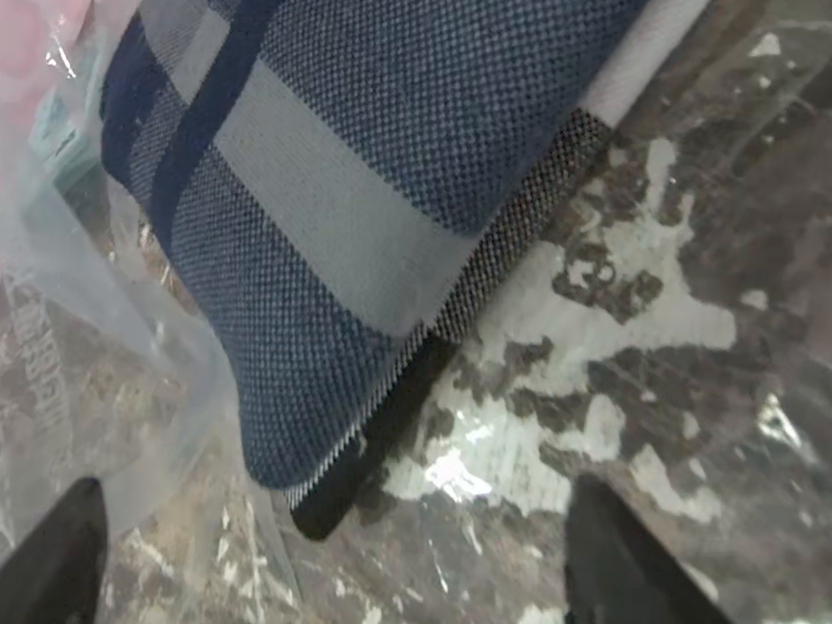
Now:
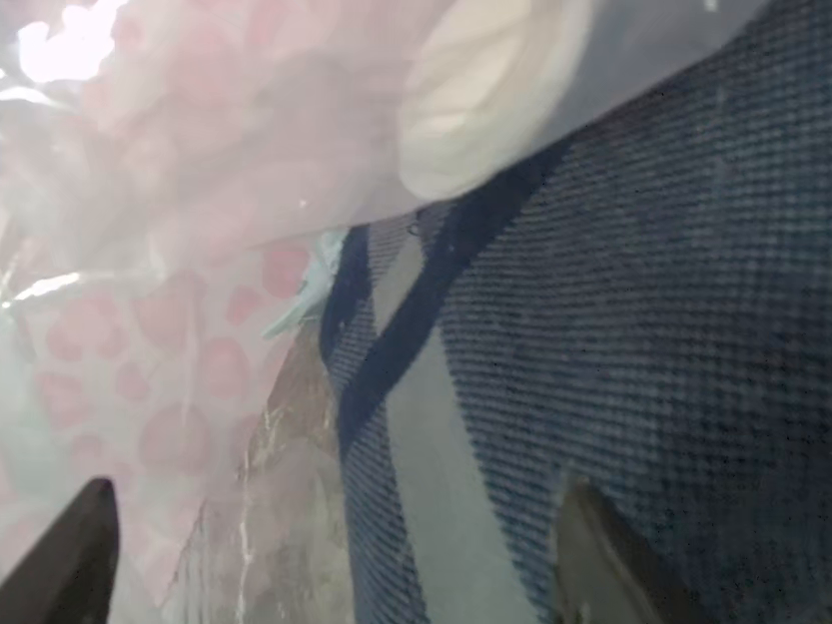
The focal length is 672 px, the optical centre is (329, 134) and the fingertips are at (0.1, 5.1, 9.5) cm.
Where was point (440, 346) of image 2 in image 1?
[267, 69]
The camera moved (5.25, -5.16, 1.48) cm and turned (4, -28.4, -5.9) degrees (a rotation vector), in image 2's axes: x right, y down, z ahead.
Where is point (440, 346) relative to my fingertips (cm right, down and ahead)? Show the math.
Same point in image 1: (267, 69)
Lens distortion: small, but non-square pixels can throw off triangulation
Estimated depth ≈ 17.3 cm
Right of the camera ≈ 2.9 cm
Down from the camera ≈ 5.1 cm
Offset = (right, down, depth) − fingertips = (2.9, 5.1, 17.3) − (0.1, 5.1, 9.5) = (2.8, 0.0, 7.8) cm
Would closing now pinch that exact spot? no
